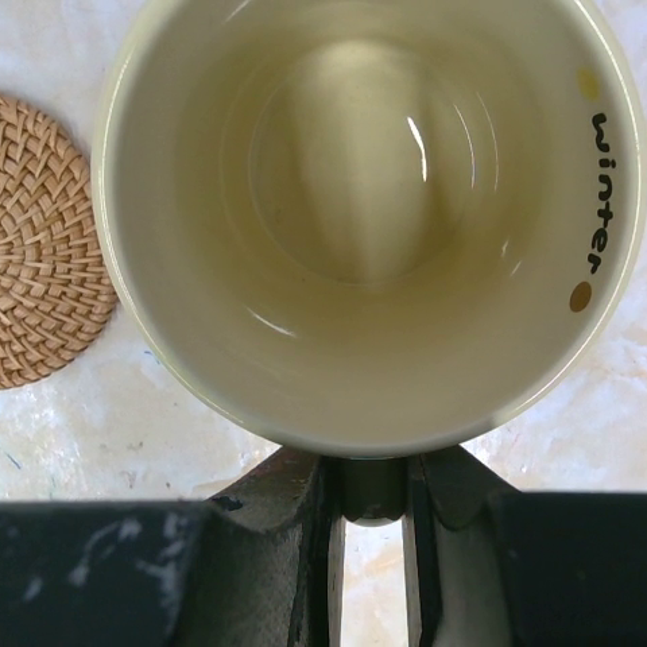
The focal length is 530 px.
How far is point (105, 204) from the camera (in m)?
0.081
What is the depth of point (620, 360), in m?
0.202
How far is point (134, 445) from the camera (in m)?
0.193
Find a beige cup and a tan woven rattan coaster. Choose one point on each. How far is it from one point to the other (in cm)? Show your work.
Beige cup: pixel (370, 208), depth ≈ 15.1 cm
Tan woven rattan coaster: pixel (37, 290), depth ≈ 17.6 cm
Gap in the image plane ≈ 11.5 cm
Depth gap = 17.6 - 15.1 = 2.5 cm
Straight-line distance = sqrt(gap in the image plane^2 + depth gap^2) = sqrt(11.5^2 + 2.5^2) = 11.8 cm
